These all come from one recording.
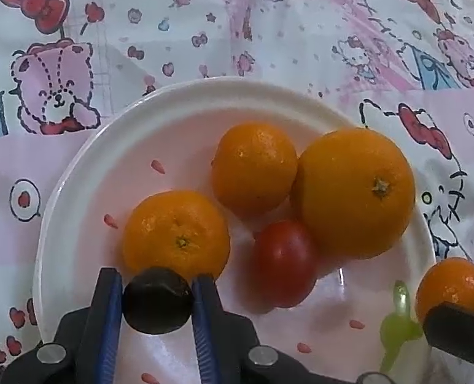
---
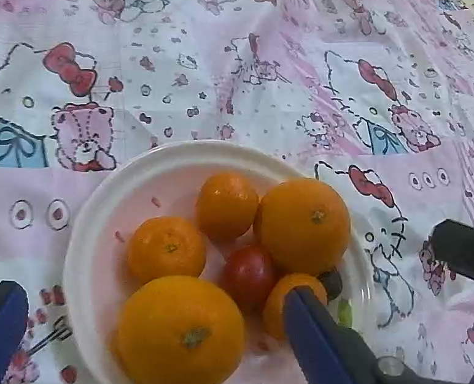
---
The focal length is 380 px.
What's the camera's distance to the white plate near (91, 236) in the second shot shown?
That's 7.8in.

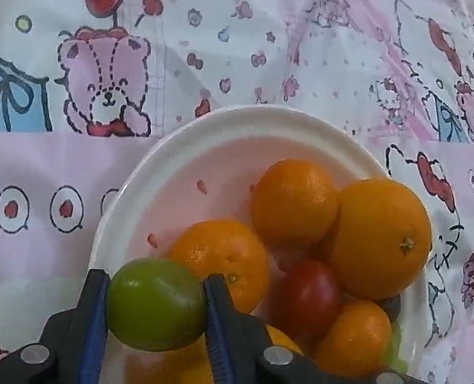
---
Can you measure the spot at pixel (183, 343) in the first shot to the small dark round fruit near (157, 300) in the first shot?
Approximately 2.2in.

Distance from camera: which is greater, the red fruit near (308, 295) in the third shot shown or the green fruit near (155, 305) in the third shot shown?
Probably the red fruit.

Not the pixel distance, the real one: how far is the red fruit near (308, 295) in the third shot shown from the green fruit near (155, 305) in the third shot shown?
They're about 3.4in apart.

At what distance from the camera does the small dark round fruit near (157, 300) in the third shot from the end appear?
Close to 4.5in.

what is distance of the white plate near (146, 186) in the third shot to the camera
It's roughly 5.9in from the lens.

